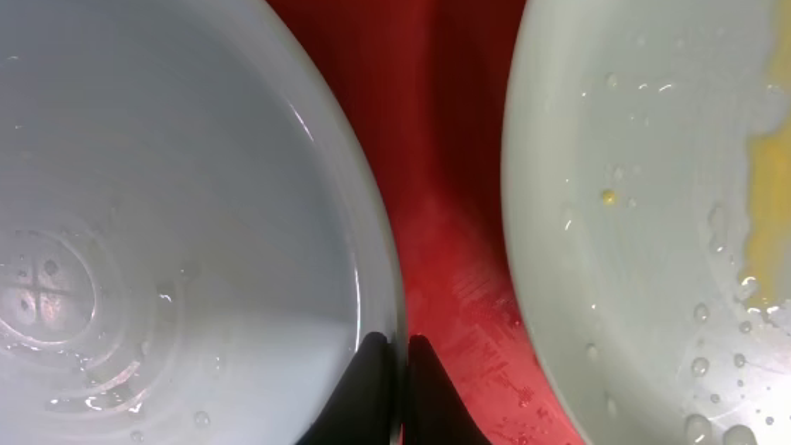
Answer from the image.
Determine how far the end effector tips are from the white plate at column 175, row 276. Give it in inches. Roughly is fine. About 2 in.
